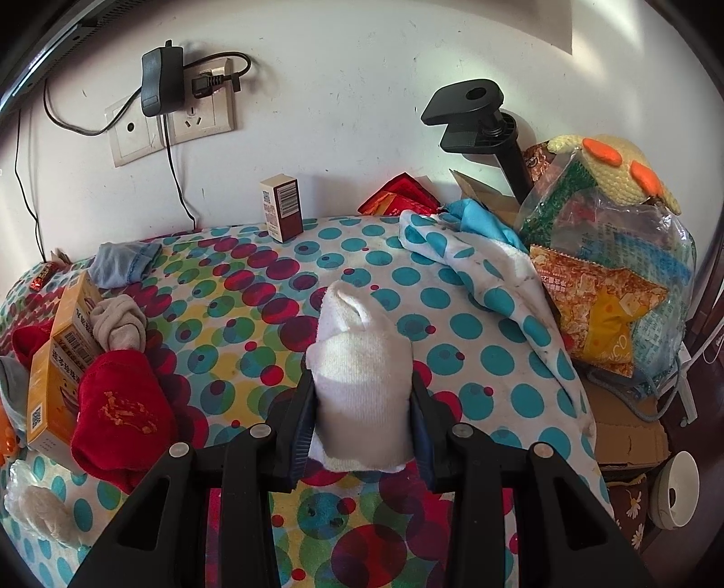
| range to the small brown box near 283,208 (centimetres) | 24.6 |
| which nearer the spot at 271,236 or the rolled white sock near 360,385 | rolled white sock near 360,385 |
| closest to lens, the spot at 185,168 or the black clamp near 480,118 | black clamp near 480,118 |
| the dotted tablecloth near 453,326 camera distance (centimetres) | 18.9 |
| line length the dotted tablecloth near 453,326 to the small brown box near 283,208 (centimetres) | 18.4 |
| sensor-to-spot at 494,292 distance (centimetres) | 18.1 |
